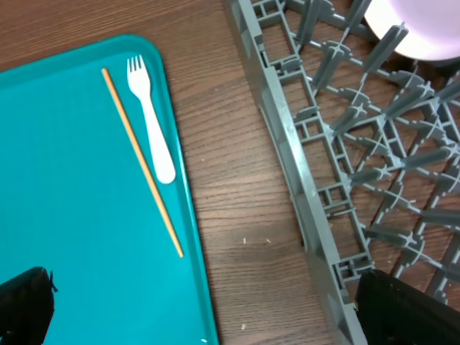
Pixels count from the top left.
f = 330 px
Input: From fingertips to the grey dishwasher rack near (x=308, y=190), what's the distance?
A: 16.7cm
B: 35.6cm
C: 7.8cm
Output: A
Input: With respect to the TCP, which is closer, the white plastic fork or the teal tray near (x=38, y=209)?
A: the white plastic fork
B: the teal tray
Output: A
Input: Tell me the sideways distance I'd have to cover to line up with the thin wooden stick.
A: 7.3cm right
B: 7.3cm left
Output: B
Input: Along the direction of approach, how far does the thin wooden stick lie ahead of the tips?
A: 12.7cm
B: 26.9cm
C: 56.9cm
Output: B
